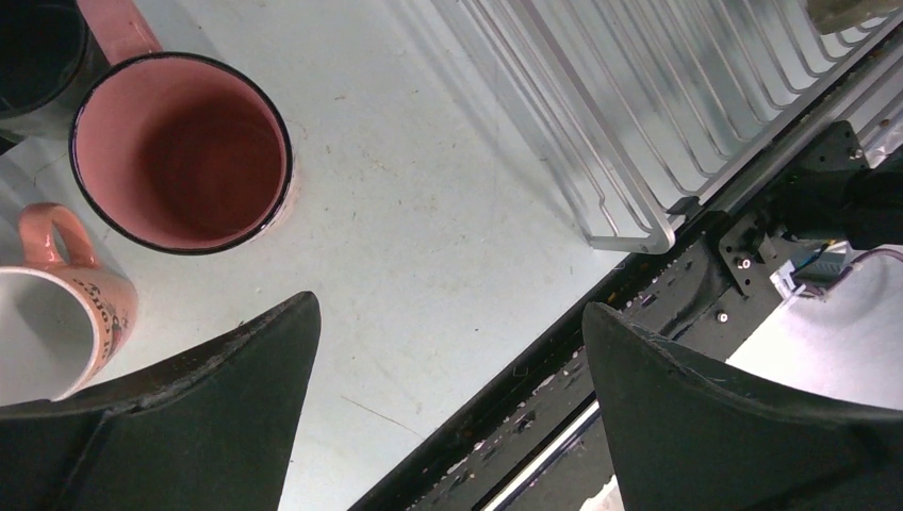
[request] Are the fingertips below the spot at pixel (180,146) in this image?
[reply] Yes.
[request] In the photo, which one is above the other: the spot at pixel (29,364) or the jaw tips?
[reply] The jaw tips appear above the spot at pixel (29,364) in the photo.
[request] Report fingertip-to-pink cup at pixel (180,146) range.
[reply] Measured at the fingertips, my distance to the pink cup at pixel (180,146) is 0.242 metres.
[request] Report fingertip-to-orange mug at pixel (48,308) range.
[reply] Measured at the fingertips, my distance to the orange mug at pixel (48,308) is 0.271 metres.
